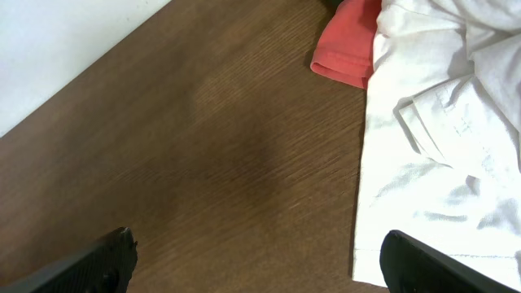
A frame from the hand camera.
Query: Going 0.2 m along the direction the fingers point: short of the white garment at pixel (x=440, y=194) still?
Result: Nope
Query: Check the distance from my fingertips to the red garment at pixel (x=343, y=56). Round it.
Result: 16 cm
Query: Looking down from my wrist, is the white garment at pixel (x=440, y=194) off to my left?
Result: Nope
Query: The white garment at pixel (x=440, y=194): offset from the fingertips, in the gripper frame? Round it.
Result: Right 12 cm, down 3 cm, forward 7 cm
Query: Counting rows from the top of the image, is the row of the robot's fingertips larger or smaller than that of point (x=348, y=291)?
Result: Smaller
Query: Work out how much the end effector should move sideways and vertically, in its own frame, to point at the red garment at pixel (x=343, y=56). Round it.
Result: Right 6 cm, up 5 cm
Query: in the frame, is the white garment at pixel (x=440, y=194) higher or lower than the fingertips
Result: Higher
